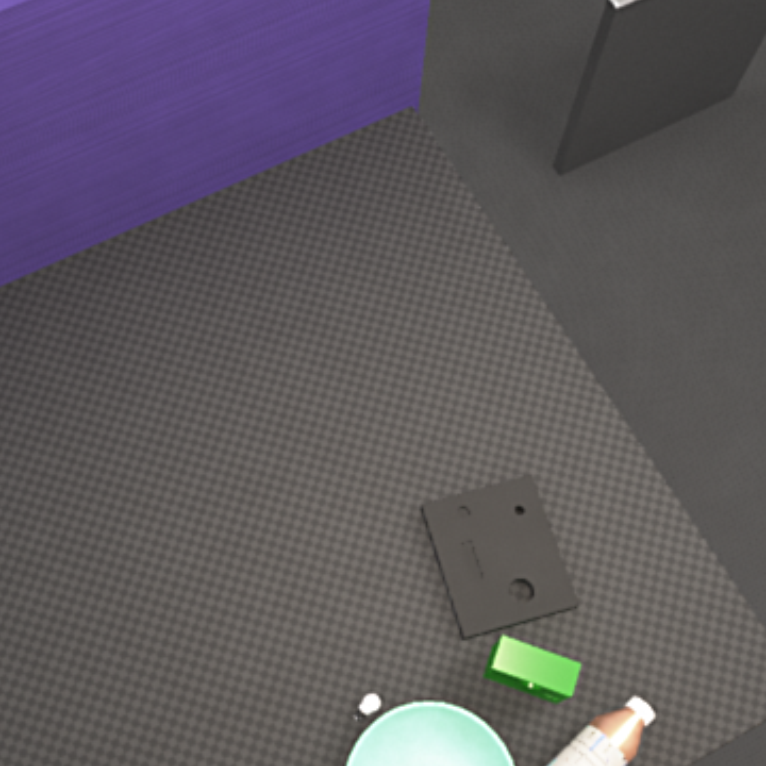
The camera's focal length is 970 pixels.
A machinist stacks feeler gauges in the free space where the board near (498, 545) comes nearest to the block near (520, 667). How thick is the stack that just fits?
approx. 16 mm
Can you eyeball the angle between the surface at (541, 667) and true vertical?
approx. 90°
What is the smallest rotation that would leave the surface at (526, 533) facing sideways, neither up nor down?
approx. 90°
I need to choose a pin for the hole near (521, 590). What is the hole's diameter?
approx. 29 mm
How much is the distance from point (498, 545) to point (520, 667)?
approx. 159 mm
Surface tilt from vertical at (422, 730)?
approx. 56°
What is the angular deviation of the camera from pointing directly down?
approx. 24°
